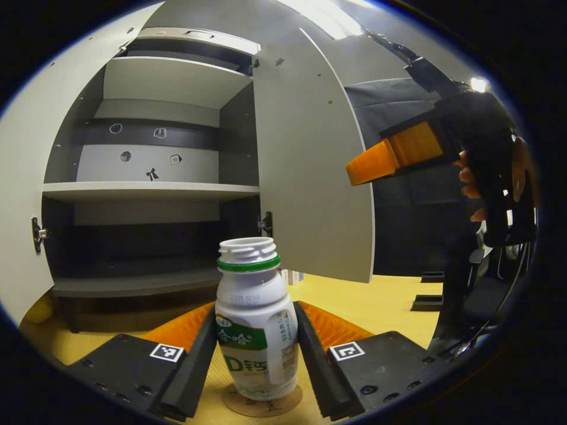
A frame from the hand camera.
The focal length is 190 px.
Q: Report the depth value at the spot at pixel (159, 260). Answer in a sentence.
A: Seen from the camera, the spot at pixel (159, 260) lies at a depth of 450 mm.
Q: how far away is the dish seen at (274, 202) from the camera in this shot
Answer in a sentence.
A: I'd need a view that shows the dish, and this one doesn't.
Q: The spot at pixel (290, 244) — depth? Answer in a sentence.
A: Relative to the camera, the spot at pixel (290, 244) sits at a depth of 378 mm.
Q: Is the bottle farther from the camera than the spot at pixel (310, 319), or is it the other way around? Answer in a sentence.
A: Out of the bottle and the spot at pixel (310, 319), the one further from the camera is the spot at pixel (310, 319).
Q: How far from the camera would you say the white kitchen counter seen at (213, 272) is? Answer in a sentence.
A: No white kitchen counter in view, so I can't say.
